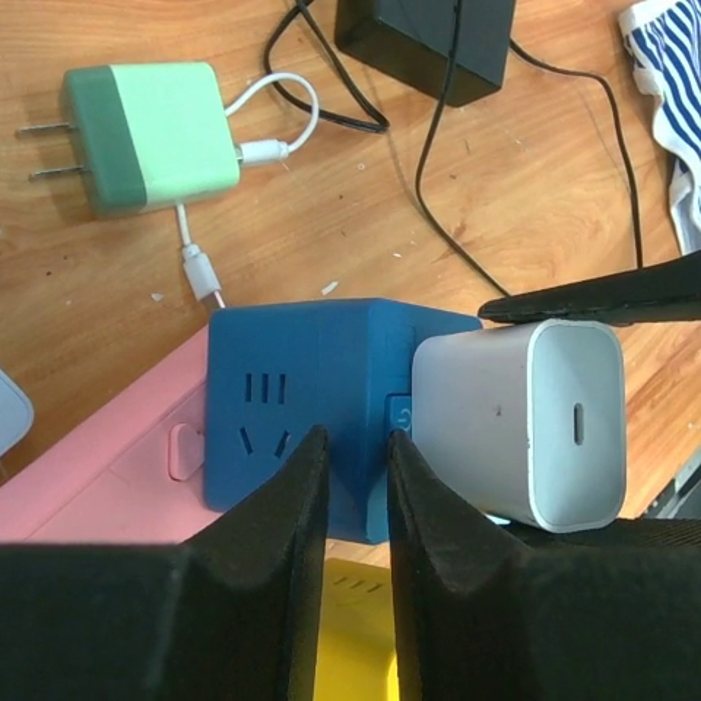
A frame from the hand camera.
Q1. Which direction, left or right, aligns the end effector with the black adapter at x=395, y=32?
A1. Right

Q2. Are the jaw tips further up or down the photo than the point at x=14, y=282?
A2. Down

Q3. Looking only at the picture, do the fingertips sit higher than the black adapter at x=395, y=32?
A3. No

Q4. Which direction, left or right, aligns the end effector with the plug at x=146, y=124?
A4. Left

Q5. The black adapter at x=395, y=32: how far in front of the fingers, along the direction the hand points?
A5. ~16.8 centimeters

